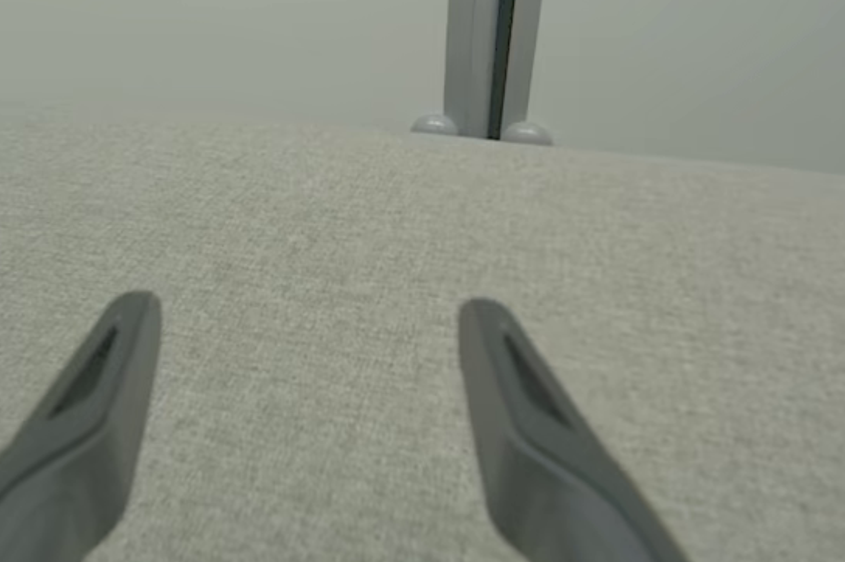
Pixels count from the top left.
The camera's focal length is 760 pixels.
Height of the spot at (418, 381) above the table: 0 millimeters.
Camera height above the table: 122 millimeters.
